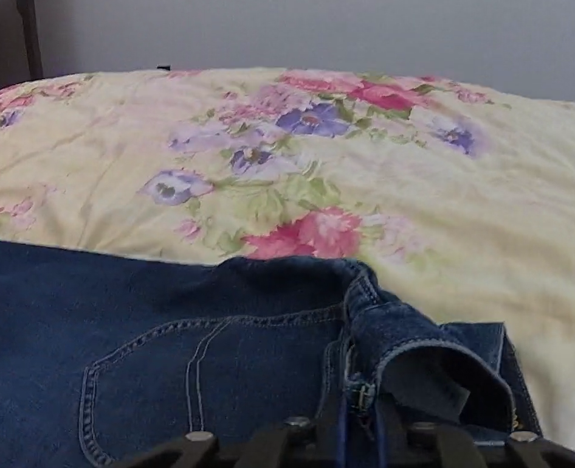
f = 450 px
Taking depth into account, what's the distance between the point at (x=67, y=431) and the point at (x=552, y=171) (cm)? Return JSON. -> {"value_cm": 51.6}
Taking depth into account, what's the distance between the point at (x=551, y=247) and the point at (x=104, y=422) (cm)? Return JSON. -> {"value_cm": 33.6}
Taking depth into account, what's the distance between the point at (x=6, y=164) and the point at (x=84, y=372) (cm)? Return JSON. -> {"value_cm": 49.0}
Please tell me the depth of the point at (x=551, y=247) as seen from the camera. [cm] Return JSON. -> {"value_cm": 31.8}
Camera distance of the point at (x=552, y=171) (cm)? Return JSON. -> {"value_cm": 45.2}
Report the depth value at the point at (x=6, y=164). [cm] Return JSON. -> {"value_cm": 58.9}
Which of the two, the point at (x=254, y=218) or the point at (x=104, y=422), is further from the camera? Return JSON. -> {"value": "point at (x=254, y=218)"}
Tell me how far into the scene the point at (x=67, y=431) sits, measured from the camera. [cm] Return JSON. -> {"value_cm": 20.9}
